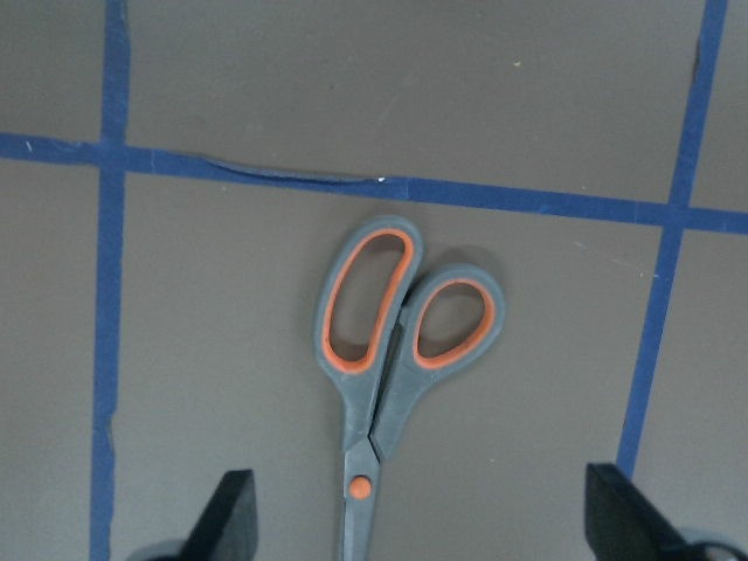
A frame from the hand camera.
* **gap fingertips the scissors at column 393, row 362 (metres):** 0.08
